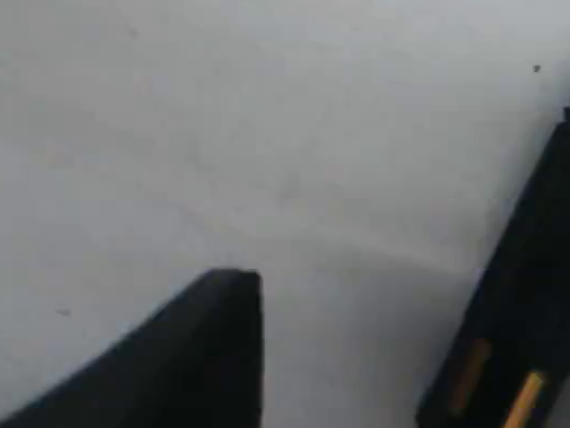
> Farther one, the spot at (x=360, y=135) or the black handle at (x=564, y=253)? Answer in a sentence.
The spot at (x=360, y=135) is further away.
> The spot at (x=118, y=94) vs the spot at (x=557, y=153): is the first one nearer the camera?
No
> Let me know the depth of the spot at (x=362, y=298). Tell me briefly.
Approximately 15.9cm.
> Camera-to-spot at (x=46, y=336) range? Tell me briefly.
Depth: 17.8cm.
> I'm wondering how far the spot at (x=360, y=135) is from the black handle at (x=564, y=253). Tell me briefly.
About 4.0cm.
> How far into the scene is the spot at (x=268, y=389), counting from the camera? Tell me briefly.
Estimated at 16.6cm.
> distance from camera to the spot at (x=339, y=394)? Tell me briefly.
About 16.2cm.
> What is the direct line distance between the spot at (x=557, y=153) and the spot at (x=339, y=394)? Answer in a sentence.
That's roughly 5.5cm.
